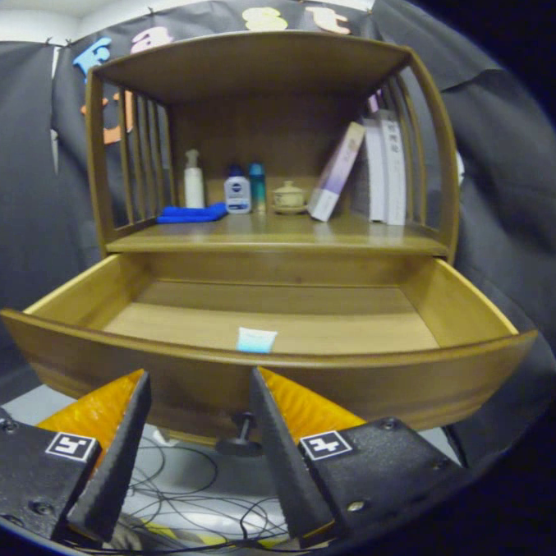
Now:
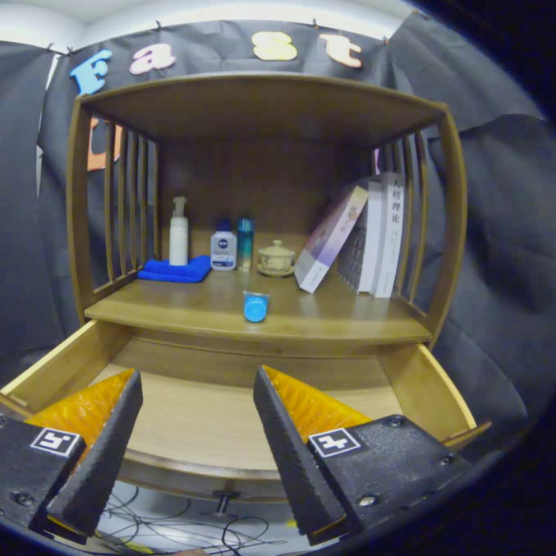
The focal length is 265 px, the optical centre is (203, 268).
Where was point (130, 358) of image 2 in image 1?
[153, 296]
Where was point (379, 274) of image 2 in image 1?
[388, 203]
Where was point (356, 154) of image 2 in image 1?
[354, 104]
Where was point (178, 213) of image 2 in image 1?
[191, 165]
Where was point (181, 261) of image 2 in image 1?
[198, 205]
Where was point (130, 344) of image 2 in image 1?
[153, 285]
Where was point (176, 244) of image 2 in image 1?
[192, 191]
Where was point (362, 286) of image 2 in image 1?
[374, 214]
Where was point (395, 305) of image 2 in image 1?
[409, 230]
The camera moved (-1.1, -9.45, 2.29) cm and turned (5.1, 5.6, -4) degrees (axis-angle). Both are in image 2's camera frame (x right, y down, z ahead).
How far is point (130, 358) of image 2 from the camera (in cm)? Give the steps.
Same point in image 1: (153, 296)
Lens distortion: too large to triangulate
Estimated depth ≈ 44.4 cm
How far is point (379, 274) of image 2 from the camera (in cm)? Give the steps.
Same point in image 1: (388, 203)
Lens distortion: too large to triangulate
Estimated depth ≈ 42.4 cm
